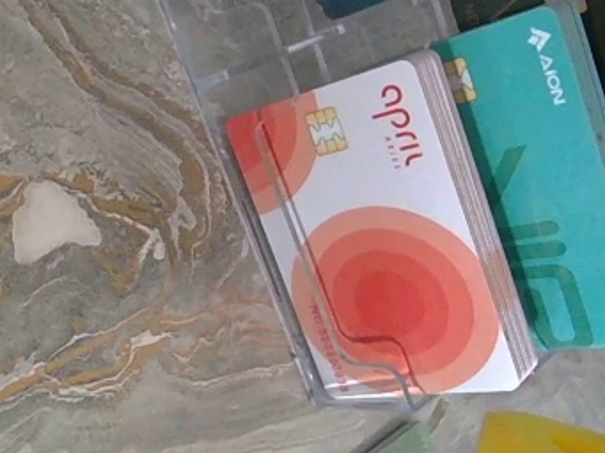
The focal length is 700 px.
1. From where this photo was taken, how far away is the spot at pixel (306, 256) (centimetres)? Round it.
approx. 18 cm
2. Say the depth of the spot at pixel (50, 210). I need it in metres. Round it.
approx. 0.15 m
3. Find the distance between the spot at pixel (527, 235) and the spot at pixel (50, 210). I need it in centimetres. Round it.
approx. 11 cm
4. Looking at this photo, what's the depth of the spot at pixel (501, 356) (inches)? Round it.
approx. 7 in
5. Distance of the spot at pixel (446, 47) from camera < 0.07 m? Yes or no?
no
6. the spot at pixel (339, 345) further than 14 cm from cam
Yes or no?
yes
